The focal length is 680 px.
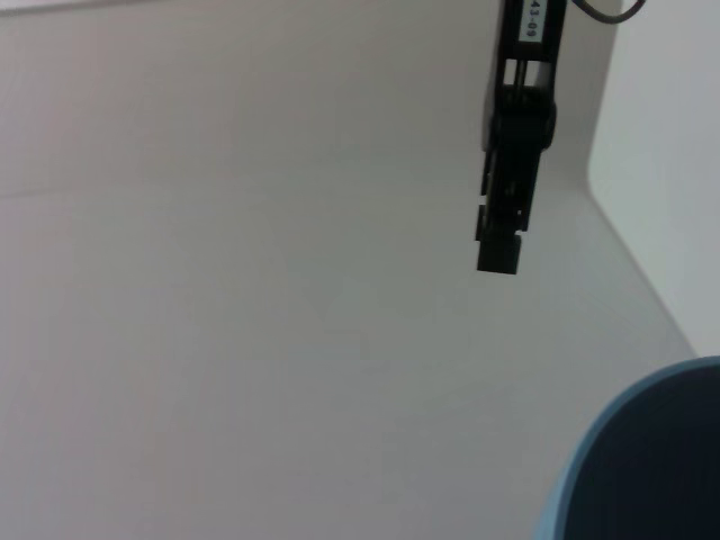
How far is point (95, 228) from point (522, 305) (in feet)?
1.384

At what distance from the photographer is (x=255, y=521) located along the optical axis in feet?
1.535

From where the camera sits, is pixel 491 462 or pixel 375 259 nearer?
pixel 491 462

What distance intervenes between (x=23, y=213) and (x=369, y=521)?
1.607ft

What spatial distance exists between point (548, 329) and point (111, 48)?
1.645 ft

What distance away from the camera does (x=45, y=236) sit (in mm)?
685

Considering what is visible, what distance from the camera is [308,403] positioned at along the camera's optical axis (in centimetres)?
53.4

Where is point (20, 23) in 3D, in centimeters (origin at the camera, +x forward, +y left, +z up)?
(67.4, 32.3, 24.4)

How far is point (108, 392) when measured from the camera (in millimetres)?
544

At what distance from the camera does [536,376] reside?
1.807ft

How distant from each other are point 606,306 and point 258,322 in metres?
0.304

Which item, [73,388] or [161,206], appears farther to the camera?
[161,206]

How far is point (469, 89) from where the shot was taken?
0.751m

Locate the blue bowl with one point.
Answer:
(648,461)

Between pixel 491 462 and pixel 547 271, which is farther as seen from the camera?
pixel 547 271

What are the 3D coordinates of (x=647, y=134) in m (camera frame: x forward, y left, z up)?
(0.589, -0.251, 0.118)

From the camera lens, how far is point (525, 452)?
0.502 m

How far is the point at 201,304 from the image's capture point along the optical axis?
24.01 inches
